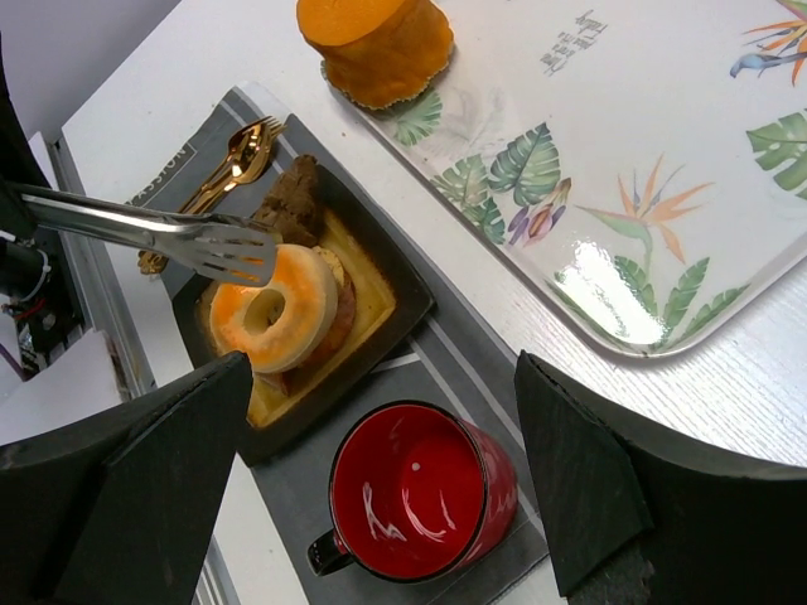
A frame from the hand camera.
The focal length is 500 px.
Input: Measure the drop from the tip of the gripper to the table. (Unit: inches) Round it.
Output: 8 inches
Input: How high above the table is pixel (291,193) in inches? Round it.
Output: 2 inches
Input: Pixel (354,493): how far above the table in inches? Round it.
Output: 3 inches
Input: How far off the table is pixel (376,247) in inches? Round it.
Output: 1 inch
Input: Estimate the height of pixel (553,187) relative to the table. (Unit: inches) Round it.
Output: 0 inches
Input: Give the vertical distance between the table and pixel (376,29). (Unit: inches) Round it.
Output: 3 inches
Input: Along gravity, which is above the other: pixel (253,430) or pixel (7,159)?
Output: Pixel (7,159)
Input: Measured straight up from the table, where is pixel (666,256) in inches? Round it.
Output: 0 inches
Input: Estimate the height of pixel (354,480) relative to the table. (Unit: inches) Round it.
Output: 3 inches
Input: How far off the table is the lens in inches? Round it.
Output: 13 inches
